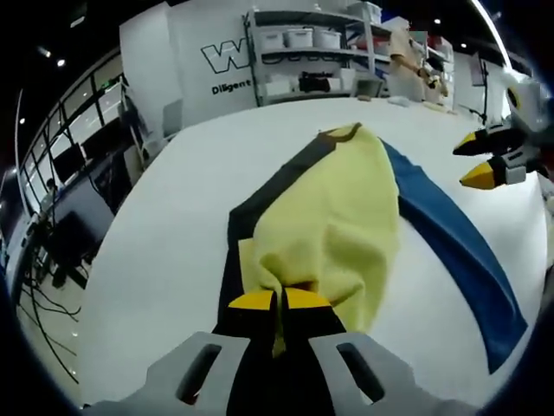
Depth order question: does the surface at <238, 81> come after the surface at <202, 225> going away from the camera? Write 1 for yes and 0 for no.
1
Range to the surface at <302, 61>?
2011 mm.
Can you estimate how far the surface at <302, 61> is from the surface at <332, 87>?
739 mm.
